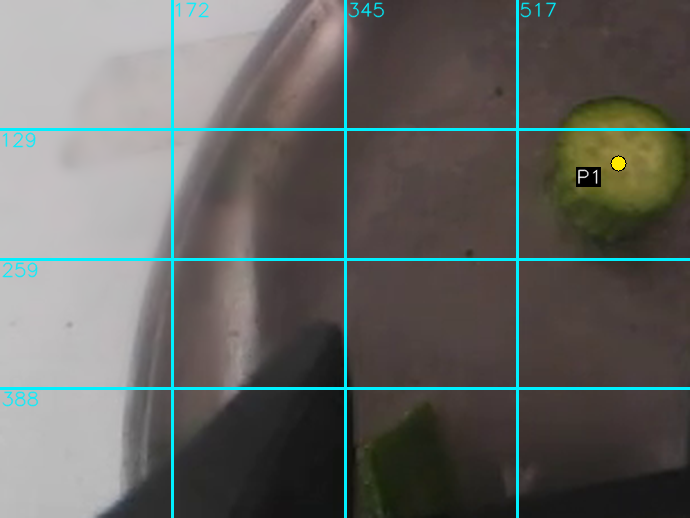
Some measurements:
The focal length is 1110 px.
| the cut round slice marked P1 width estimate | 27 mm |
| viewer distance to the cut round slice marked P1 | 198 mm |
